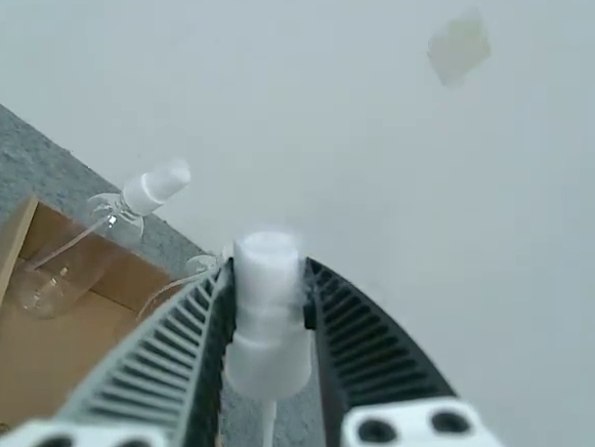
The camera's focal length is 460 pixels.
farther target (the spot at pixel (442, 261), the spot at pixel (561, 57)) = The spot at pixel (442, 261)
proximity winner the spot at pixel (440, 165) vs the spot at pixel (146, 79) = The spot at pixel (146, 79)
distance camera to the spot at pixel (593, 279) = 26 inches
depth to the spot at pixel (485, 54) = 20 inches
the spot at pixel (485, 54)–the spot at pixel (561, 57) distance = 3 inches
point-to-point distance the spot at pixel (146, 79)–the spot at pixel (440, 165) = 14 inches
